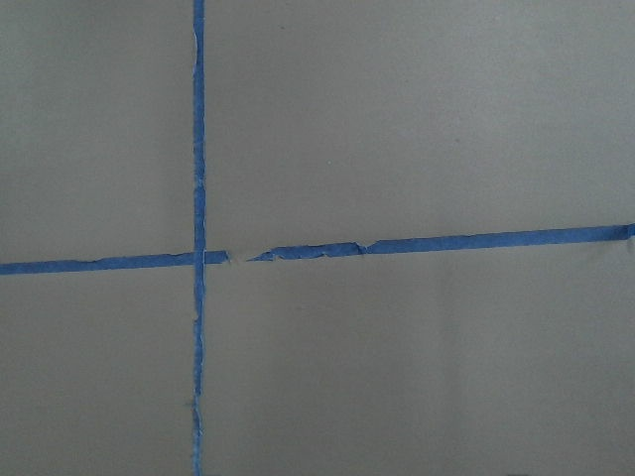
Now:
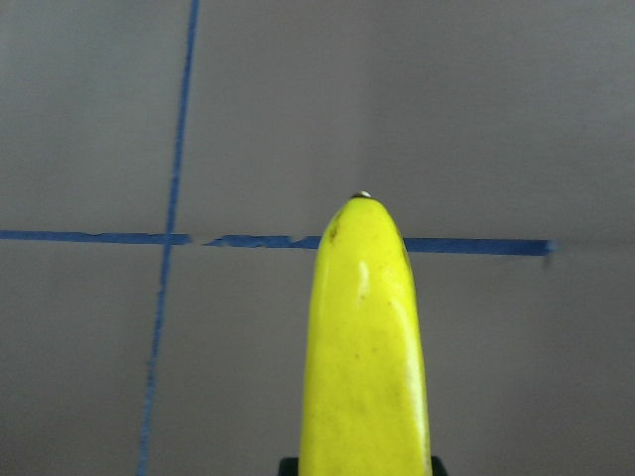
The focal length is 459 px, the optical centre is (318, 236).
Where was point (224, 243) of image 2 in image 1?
[275, 256]
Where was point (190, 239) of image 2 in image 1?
[228, 256]
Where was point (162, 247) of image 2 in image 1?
[193, 268]
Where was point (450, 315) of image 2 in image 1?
[546, 306]
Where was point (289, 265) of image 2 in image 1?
[360, 273]
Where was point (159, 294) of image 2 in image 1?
[196, 321]
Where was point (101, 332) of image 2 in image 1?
[119, 376]
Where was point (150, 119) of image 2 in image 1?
[152, 122]
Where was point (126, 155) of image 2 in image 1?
[124, 164]
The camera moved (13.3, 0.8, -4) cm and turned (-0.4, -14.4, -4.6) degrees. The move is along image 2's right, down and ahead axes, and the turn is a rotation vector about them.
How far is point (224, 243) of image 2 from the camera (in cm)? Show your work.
Match in image 1: (275, 256)
Lens distortion: small
With the camera's turn undone = (275, 256) rotated by (0.4, 14.4, 4.6) degrees = (390, 254)
Parallax in x = 390 − 224 = 166 px
Pixels from centre = 390 − 318 = 72 px
Depth = (focal length × move right − pixels from centre × move ahead) ÷ parallax = (459 × 13.3 − 72 × (-4)) ÷ 166 = (6104.7 − (-288)) ÷ 166 = 6392.7 ÷ 166 = 38.5 cm
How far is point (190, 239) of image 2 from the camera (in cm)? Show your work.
Match in image 1: (228, 256)
Lens distortion: small
With the camera's turn undone = (228, 256) rotated by (0.4, 14.4, 4.6) degrees = (343, 250)
Parallax in x = 343 − 190 = 153 px
Pixels from centre = 343 − 318 = 25 px
Depth = (focal length × move right − pixels from centre × move ahead) ÷ parallax = (459 × 13.3 − 25 × (-4)) ÷ 153 = (6104.7 − (-100)) ÷ 153 = 6204.7 ÷ 153 = 40.6 cm
